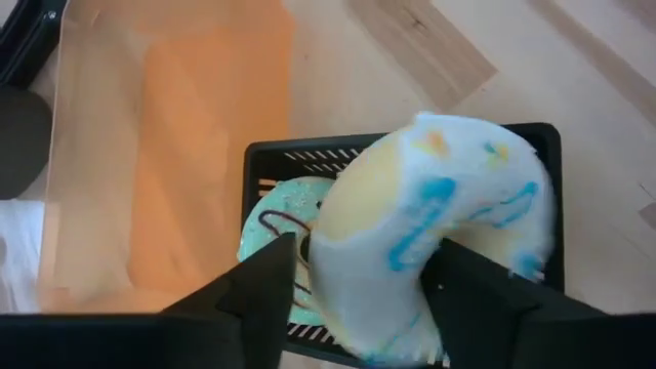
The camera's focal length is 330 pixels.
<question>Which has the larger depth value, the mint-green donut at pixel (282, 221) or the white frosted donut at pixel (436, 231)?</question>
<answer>The mint-green donut</answer>
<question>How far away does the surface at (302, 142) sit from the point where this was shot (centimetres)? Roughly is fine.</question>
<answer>18 cm</answer>
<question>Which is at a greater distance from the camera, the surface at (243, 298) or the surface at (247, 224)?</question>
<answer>The surface at (247, 224)</answer>
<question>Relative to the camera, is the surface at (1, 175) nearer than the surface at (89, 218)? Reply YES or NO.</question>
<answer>NO</answer>
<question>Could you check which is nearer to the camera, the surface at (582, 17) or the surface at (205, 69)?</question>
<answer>The surface at (582, 17)</answer>
